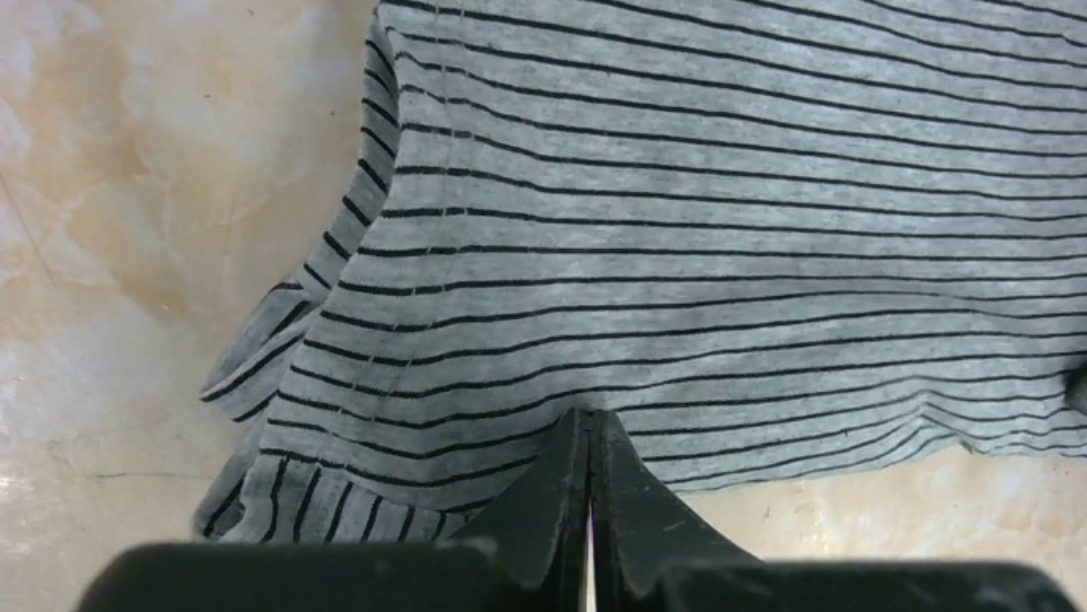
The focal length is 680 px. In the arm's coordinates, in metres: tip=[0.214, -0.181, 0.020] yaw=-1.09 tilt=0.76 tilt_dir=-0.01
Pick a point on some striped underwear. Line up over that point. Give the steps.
Striped underwear: pixel (766, 205)
Spot straight below the gripper: (582, 422)
Gap right in the picture ≈ 0.045 m
Gap up in the picture ≈ 0.048 m
Picture right, in the arm's axes = (cos(yaw), sin(yaw)) = (cos(-1.09), sin(-1.09)) = (0.462, -0.887)
Picture up, in the arm's axes = (-sin(yaw), cos(yaw)) = (0.887, 0.462)
Move = gap right · picture right + gap up · picture up = 0.045 · (0.462, -0.887) + 0.048 · (0.887, 0.462) = (0.063, -0.018) m
Goal = tip + move = (0.214, -0.181) + (0.063, -0.018) = (0.277, -0.199) m
Distance to move = √(0.063² + (-0.018)²) = 0.066 m
Lined up to begin with (within 0.02 m)? 0.066 ≥ 0.02, so no
